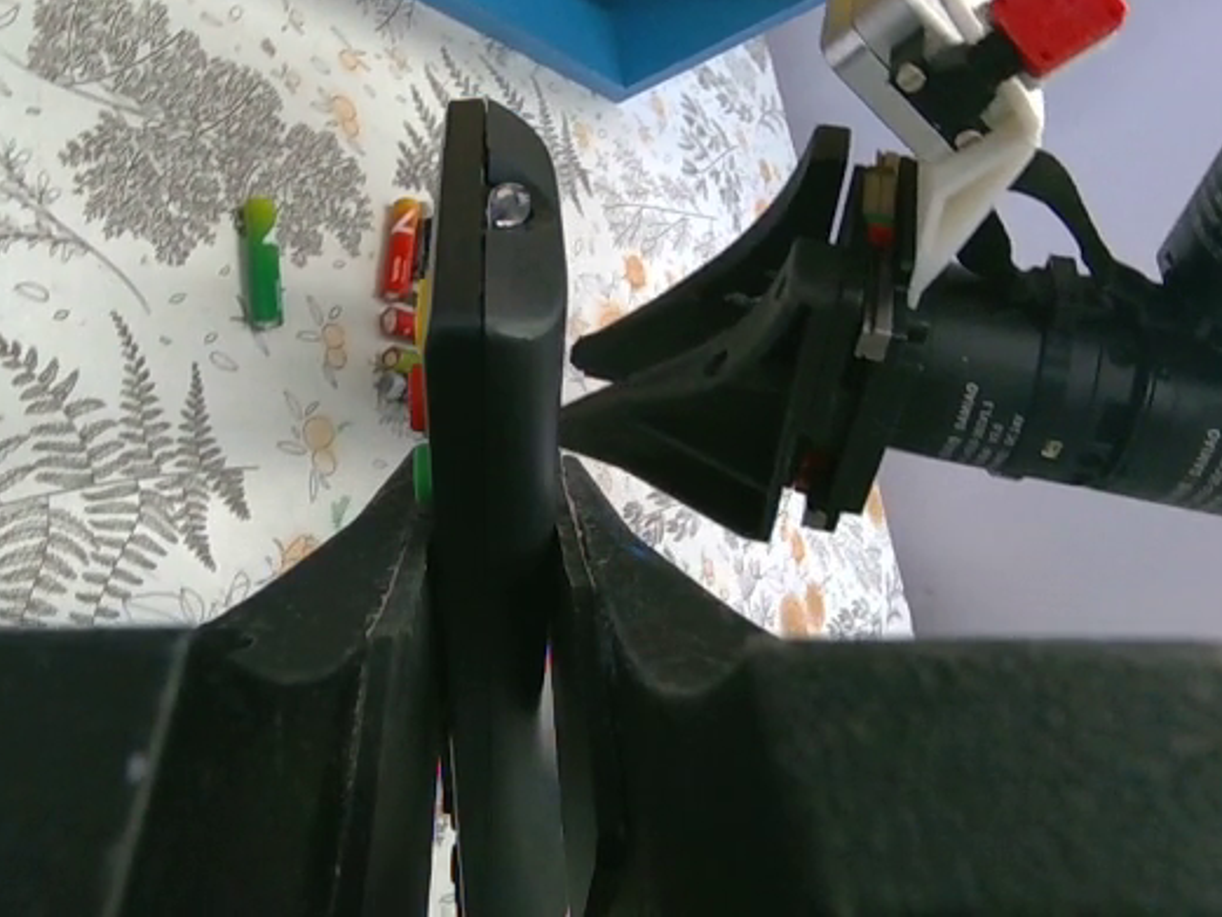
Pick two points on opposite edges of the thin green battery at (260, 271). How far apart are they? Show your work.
Actual size ~ 4.3 cm
Opposite edges: (254, 197), (265, 326)
Size in pixels = sqrt((265 - 254)**2 + (326 - 197)**2) = 129 px
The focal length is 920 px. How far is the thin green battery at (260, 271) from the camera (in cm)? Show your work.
Distance = focal length * actual size / size in pixels = 920 * 4.3 / 129 = 30.7 cm
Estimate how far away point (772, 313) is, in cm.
23.5
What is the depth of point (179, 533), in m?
0.258
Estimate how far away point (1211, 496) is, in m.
0.233
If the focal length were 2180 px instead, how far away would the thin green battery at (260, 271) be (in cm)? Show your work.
Distance = focal length * actual size / size in pixels = 2180 * 4.3 / 129 = 72.7 cm
